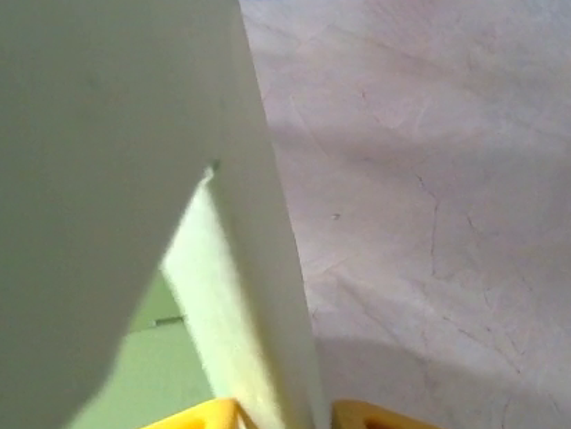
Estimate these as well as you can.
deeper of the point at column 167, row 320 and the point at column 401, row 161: The point at column 401, row 161
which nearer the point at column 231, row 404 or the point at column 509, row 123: The point at column 231, row 404
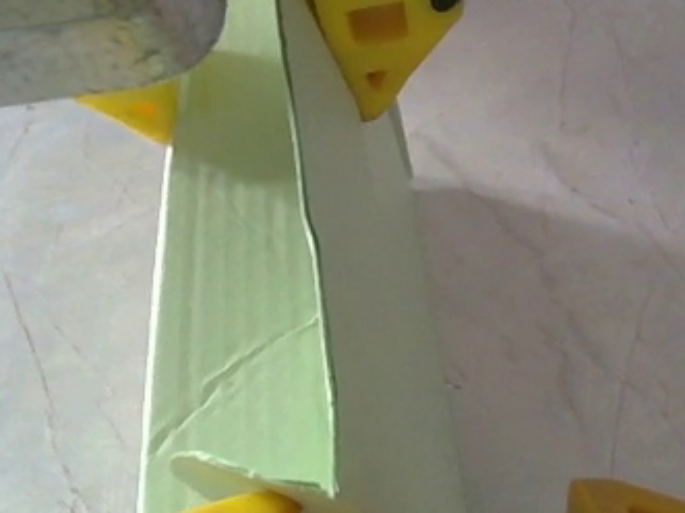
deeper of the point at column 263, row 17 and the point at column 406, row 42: The point at column 263, row 17
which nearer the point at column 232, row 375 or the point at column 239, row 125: The point at column 232, row 375
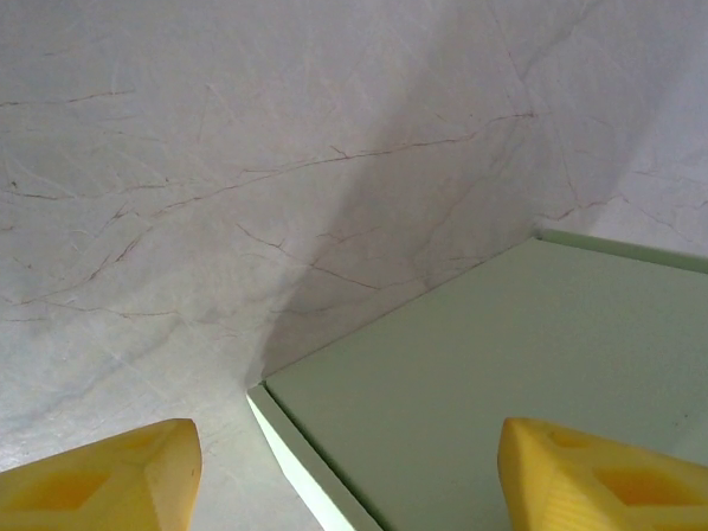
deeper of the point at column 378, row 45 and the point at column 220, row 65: The point at column 378, row 45
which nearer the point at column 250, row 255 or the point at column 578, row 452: The point at column 578, row 452
